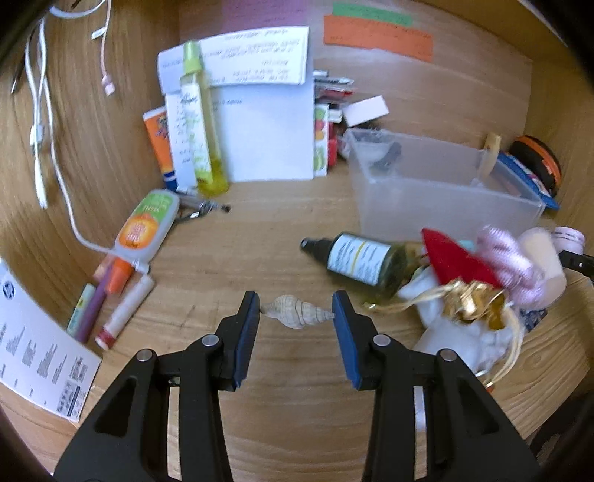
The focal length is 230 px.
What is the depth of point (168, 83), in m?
0.222
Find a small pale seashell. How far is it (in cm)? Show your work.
Pixel: (296, 313)
Opposite edges: (290, 328), (302, 300)
Span in pixels = √((302 − 290)² + (328 − 300)²) = 30 px
True span ≈ 1.7 cm
Distance from the camera = focal length × true span ÷ span in pixels = 230 × 1.7 ÷ 30 = 13.0 cm
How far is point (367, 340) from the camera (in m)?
0.079
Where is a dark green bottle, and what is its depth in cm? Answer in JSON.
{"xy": [380, 266], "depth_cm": 14.4}
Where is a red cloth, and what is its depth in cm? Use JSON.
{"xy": [450, 260], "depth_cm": 12.5}
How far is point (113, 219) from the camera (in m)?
0.208
